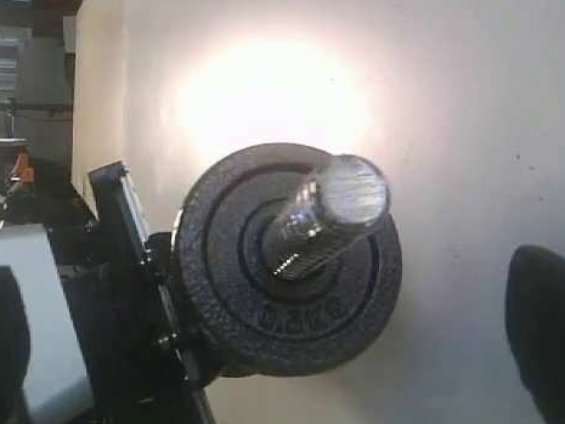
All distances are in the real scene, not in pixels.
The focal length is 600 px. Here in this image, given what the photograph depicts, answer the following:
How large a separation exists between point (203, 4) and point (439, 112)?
0.389 meters

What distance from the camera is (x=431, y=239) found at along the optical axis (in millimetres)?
277

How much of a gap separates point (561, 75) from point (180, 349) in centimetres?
18.2

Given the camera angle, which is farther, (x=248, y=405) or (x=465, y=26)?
(x=248, y=405)

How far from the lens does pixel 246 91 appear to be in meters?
0.482

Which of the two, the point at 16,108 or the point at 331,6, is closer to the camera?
the point at 331,6

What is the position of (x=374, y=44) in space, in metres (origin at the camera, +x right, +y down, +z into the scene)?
(0.049, -0.089, 0.314)

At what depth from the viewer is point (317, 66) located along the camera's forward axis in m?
0.371

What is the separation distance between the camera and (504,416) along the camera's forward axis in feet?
0.794

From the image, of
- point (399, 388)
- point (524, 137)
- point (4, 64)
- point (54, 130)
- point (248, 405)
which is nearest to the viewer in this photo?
point (524, 137)

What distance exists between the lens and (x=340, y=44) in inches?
13.64

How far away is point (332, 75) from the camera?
0.356m

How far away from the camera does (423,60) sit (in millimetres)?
279

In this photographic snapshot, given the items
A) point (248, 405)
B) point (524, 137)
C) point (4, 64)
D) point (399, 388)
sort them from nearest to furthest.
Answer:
point (524, 137) → point (399, 388) → point (248, 405) → point (4, 64)

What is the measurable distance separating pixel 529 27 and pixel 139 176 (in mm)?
716

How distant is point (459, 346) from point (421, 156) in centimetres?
8.5

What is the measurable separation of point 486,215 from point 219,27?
1.223 ft

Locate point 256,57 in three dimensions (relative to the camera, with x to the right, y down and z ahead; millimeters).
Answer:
(-20, -121, 460)

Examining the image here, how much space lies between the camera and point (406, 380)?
0.297 metres

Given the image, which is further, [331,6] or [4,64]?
[4,64]

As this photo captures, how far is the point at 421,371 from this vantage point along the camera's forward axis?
286 mm

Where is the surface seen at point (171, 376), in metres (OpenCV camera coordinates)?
(-0.048, 0.070, 0.263)

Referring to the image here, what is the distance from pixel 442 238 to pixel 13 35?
159.15 inches
